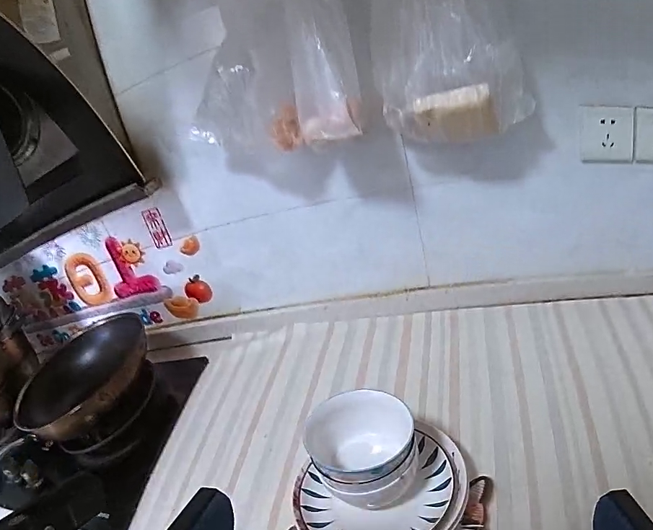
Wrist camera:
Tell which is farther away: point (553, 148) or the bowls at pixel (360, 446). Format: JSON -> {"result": "point (553, 148)"}
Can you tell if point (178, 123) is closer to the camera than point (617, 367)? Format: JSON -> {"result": false}
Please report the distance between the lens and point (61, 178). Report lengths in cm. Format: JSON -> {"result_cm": 68.6}
